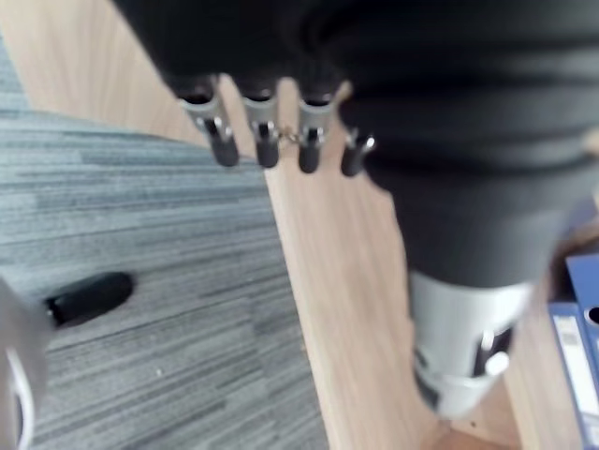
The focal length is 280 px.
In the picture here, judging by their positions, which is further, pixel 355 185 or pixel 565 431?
pixel 355 185

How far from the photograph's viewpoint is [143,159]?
575 millimetres

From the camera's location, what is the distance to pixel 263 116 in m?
0.117

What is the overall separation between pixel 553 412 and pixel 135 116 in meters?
0.736

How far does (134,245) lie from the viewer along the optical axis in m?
0.533

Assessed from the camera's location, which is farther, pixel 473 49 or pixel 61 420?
pixel 61 420

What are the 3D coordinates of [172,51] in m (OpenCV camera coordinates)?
(-0.030, -0.040, 0.064)

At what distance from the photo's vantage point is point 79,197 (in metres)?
0.505

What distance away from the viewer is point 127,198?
0.545 meters

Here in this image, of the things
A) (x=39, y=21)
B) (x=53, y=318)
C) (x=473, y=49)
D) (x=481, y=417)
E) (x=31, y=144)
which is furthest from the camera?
(x=481, y=417)

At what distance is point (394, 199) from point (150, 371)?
593mm

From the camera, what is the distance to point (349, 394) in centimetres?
64.7

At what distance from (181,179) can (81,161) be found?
0.548 feet

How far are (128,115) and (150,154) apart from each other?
11.9 centimetres

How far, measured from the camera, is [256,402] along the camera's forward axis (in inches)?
23.30

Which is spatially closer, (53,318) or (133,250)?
(53,318)

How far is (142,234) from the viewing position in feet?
1.788

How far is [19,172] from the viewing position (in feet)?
1.537

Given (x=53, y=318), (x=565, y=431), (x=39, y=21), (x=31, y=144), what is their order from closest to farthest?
(x=39, y=21)
(x=565, y=431)
(x=53, y=318)
(x=31, y=144)

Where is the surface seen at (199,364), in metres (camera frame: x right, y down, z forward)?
(-0.206, 0.259, 0.550)

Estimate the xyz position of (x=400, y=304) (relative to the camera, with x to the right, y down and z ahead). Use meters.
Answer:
(0.260, 0.204, 0.784)

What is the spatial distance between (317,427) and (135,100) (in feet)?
2.446

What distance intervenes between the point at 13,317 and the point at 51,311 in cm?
14.4
